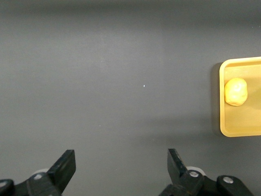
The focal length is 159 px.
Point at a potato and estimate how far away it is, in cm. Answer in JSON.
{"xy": [236, 91], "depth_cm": 49.6}
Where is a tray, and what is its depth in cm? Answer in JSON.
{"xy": [244, 123], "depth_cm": 55.3}
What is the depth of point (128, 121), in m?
0.572
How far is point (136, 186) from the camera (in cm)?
60.0
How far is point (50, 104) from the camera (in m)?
0.576
